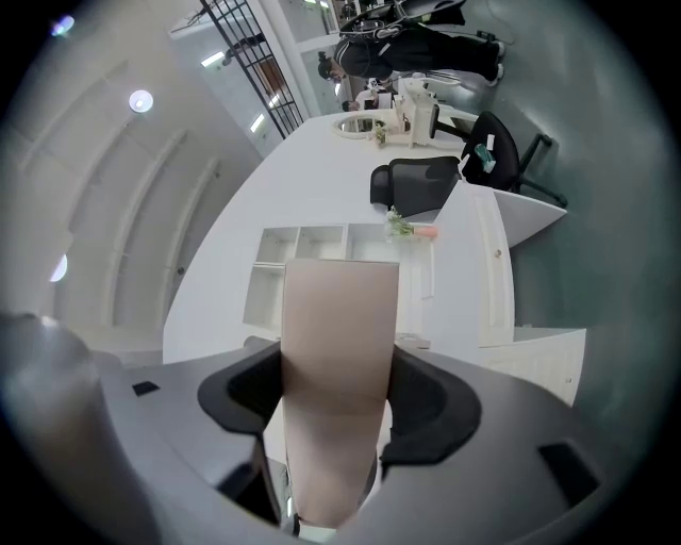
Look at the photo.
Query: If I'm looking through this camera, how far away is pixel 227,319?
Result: 1269 millimeters.
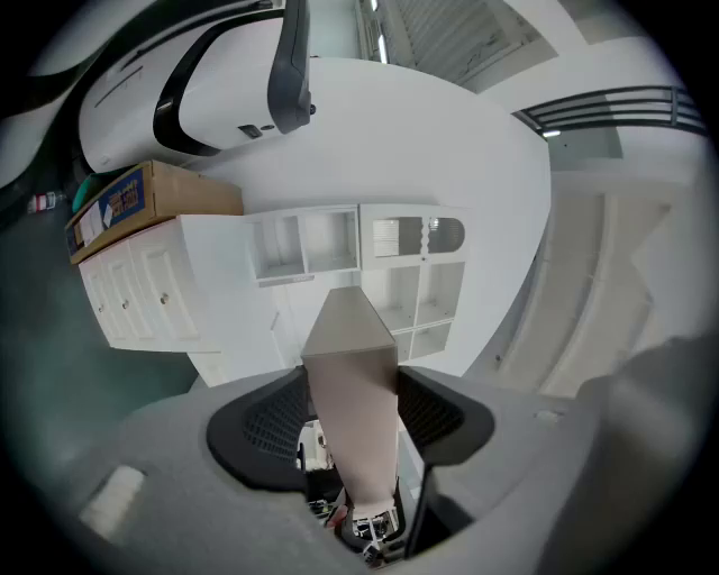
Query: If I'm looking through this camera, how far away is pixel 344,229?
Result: 974 millimeters.
